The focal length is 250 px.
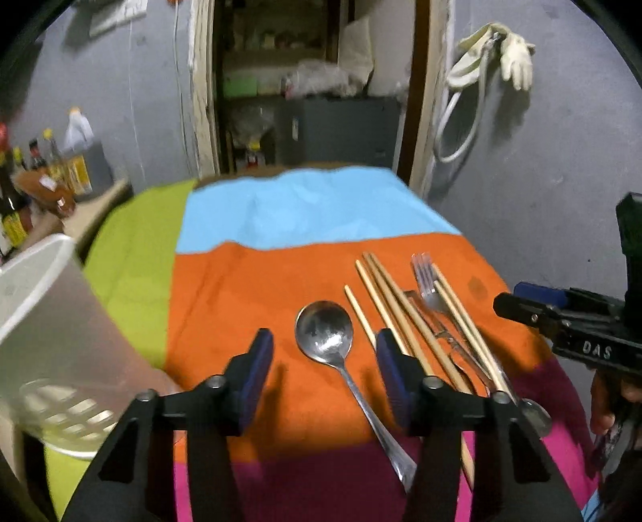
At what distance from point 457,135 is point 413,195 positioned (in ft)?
2.029

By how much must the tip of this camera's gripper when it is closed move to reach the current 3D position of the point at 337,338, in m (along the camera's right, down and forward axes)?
(0.011, 0.012, 0.036)

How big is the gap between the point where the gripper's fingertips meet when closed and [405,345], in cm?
7.6

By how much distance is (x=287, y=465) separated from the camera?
108 mm

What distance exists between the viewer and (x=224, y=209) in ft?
0.918

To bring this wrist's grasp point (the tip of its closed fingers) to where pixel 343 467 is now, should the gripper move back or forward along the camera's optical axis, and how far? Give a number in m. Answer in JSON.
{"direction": "back", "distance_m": 0.021}

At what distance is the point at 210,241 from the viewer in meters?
0.237

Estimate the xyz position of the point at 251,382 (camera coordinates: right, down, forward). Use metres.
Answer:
(-0.026, 0.041, 0.083)

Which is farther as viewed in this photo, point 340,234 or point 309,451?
point 340,234

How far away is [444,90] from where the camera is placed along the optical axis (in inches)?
21.83

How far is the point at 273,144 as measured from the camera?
1361mm

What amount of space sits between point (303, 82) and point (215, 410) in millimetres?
1217

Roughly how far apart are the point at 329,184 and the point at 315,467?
333 mm

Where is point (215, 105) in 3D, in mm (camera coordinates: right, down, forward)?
(-301, -466, 532)

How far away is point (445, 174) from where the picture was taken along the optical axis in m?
0.792

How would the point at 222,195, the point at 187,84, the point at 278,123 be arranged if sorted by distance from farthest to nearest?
the point at 278,123 > the point at 187,84 > the point at 222,195

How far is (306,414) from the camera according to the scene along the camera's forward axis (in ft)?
0.440

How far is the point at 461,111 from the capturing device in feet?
2.001

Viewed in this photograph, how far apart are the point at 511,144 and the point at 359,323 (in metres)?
0.755

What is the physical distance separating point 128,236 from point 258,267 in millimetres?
191

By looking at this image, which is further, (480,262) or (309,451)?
(480,262)

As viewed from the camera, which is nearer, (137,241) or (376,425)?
(376,425)

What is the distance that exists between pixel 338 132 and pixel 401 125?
34.7cm

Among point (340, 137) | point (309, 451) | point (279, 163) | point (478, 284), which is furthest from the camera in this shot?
point (279, 163)

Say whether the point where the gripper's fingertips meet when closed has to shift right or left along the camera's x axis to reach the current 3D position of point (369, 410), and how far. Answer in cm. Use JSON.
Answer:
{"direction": "right", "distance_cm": 3.0}

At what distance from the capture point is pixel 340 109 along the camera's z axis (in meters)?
0.880

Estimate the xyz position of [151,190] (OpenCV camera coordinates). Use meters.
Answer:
(-0.313, -0.148, 0.353)
